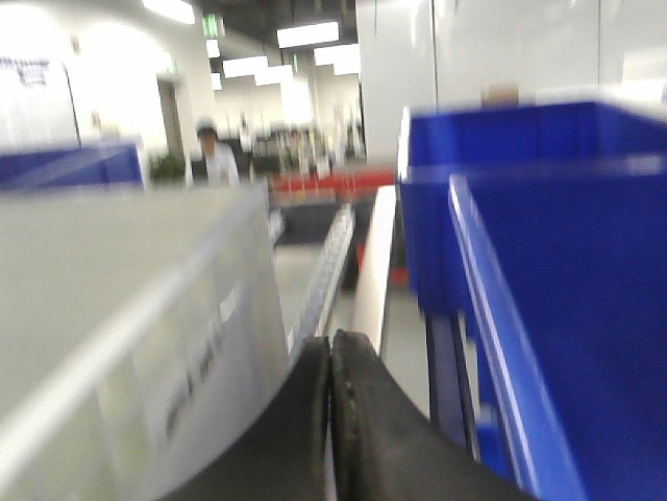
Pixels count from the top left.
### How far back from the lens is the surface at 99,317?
It's 40.4 centimeters away.

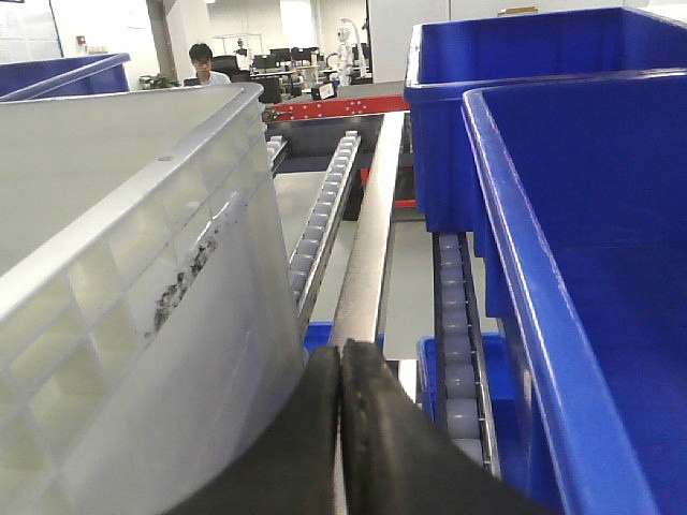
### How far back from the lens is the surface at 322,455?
It's 7.5 centimeters away.

